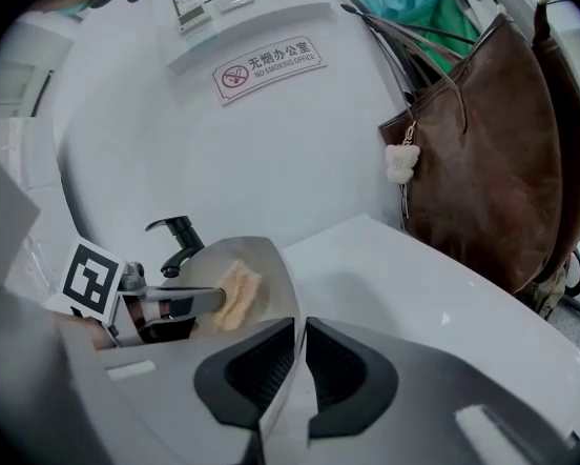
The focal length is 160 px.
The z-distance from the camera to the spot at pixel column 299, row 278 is 24.6 centimetres.
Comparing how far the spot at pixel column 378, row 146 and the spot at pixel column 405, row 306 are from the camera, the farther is the spot at pixel column 378, row 146.
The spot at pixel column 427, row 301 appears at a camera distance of 11.0 centimetres.
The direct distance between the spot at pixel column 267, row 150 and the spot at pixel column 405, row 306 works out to 36.2 centimetres.
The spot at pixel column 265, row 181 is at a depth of 34.7 centimetres.
